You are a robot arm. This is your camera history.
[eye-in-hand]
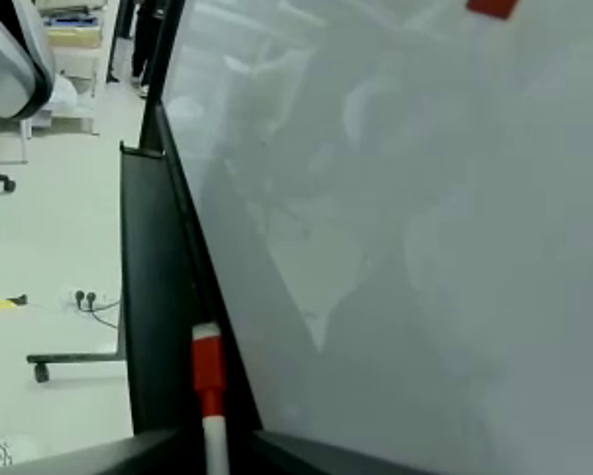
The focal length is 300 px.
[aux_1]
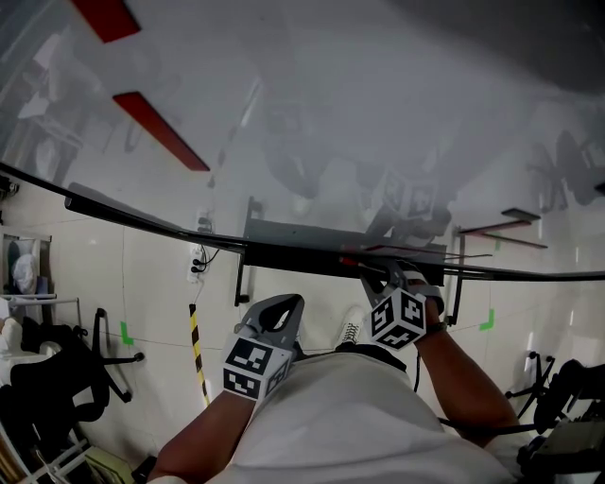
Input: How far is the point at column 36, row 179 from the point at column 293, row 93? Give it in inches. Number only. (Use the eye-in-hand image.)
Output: 60.2
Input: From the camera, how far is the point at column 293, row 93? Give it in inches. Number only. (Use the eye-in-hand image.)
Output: 4.1
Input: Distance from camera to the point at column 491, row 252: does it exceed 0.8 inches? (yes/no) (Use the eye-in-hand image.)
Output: Yes
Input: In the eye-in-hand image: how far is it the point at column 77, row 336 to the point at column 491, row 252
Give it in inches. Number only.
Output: 38.7
